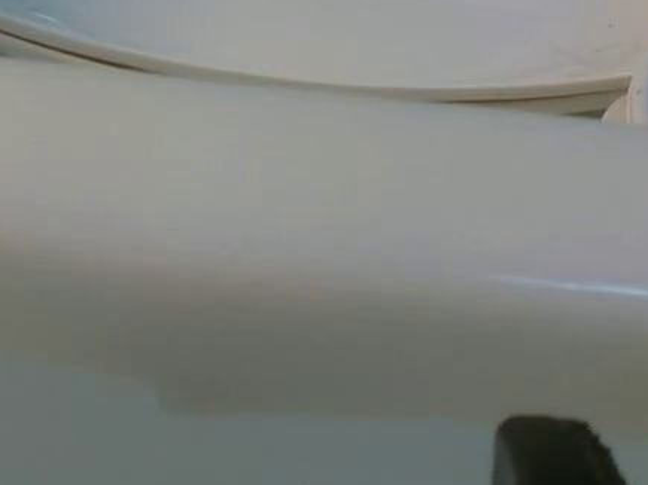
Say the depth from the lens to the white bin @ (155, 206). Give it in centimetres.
Around 12.0 cm.
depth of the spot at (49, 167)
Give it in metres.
The depth is 0.123 m.
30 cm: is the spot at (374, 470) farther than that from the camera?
No.
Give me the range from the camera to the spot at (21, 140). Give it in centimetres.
Around 12.5 cm.
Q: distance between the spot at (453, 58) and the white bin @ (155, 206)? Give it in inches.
About 11.6 in apart.
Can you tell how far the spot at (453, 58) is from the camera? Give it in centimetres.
Depth: 40.4 cm.
